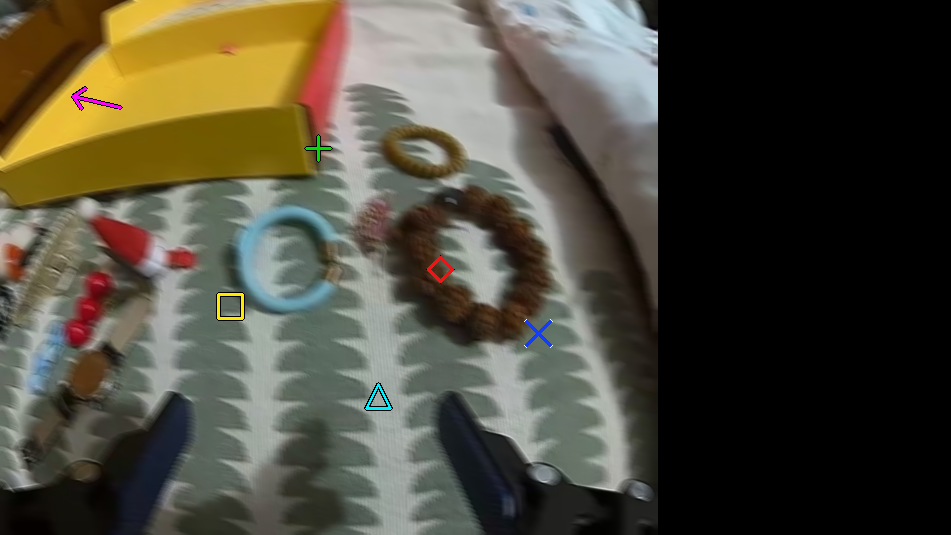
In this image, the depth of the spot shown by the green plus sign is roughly 23.1 cm.
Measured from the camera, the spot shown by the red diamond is 18.9 cm away.
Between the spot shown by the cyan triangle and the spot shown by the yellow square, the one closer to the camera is the spot shown by the cyan triangle.
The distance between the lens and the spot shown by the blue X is 18.6 cm.
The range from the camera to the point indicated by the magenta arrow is 34.9 cm.
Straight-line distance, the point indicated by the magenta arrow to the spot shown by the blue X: 52.8 cm.
